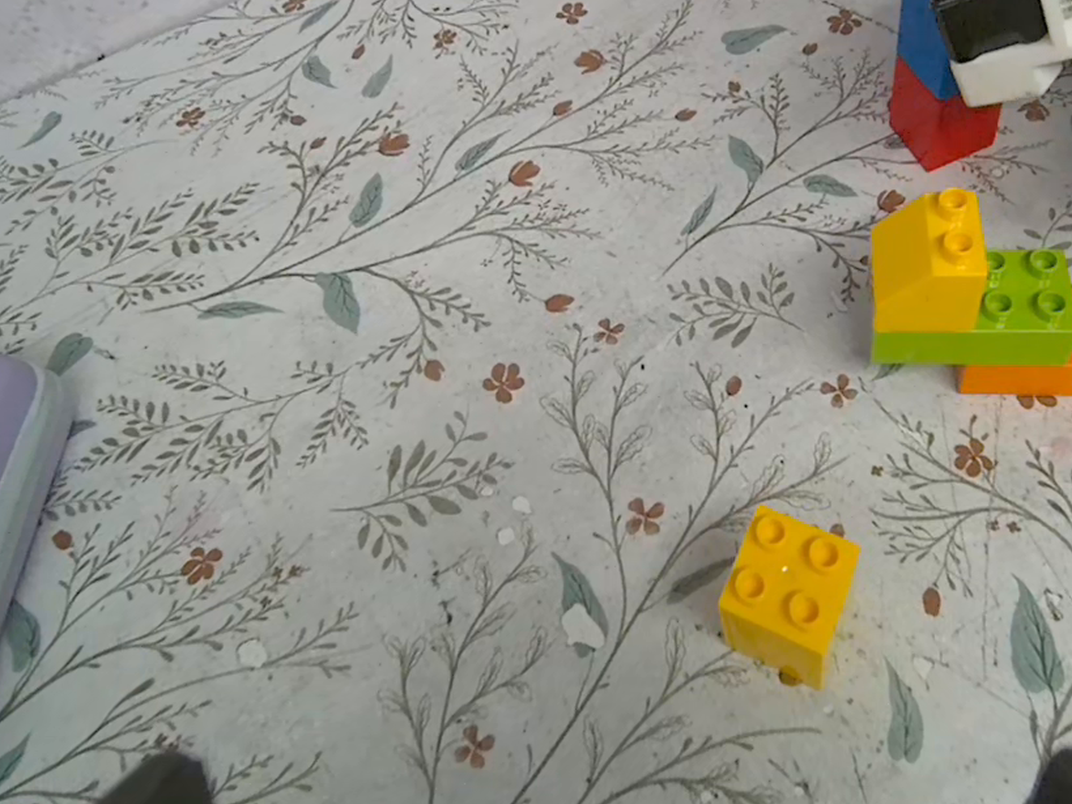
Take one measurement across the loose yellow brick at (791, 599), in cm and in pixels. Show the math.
True span ≈ 3.2 cm
Endpoints: (728, 578), (840, 616)
Span in the image = √((840 − 728)² + (616 − 578)²) = 118 px
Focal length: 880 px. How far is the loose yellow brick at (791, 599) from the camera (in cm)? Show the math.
Depth = focal length × true span / span in the image = 880 × 3.2 / 118 = 23.9 cm
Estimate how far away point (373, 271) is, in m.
0.388
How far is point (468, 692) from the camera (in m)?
0.283
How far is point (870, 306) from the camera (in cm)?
33.8
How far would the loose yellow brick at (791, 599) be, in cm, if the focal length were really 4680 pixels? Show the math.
Depth = focal length × true span / span in the image = 4680 × 3.2 / 118 = 126.9 cm
